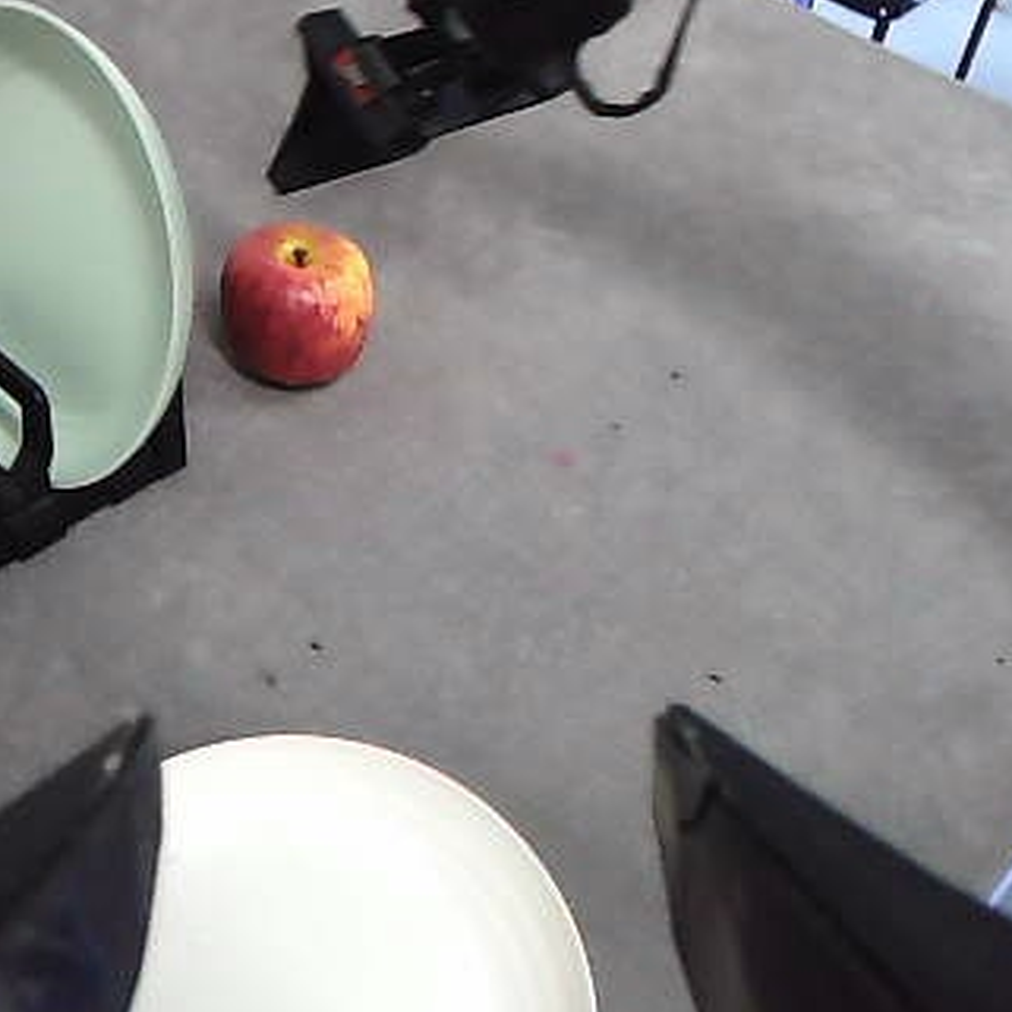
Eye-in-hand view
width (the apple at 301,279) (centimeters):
7.2
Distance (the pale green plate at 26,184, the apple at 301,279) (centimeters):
12.8
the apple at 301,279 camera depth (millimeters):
661
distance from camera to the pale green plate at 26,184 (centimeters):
61.3
